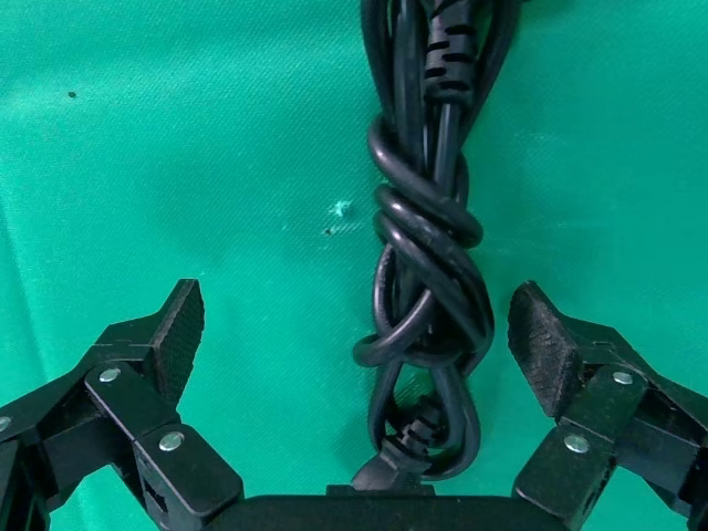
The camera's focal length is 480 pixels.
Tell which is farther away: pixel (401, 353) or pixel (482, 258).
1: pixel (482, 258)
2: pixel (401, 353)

1

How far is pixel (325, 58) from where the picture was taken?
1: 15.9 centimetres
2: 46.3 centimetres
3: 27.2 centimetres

1

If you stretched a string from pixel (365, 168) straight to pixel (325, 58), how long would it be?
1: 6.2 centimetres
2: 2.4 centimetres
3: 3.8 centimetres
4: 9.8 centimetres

3

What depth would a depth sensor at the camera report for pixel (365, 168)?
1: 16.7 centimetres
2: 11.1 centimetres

1

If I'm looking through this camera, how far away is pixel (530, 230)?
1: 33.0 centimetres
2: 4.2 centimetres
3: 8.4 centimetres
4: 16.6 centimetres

4

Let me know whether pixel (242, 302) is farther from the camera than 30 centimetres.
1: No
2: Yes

1

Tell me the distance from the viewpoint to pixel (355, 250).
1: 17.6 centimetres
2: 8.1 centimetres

1

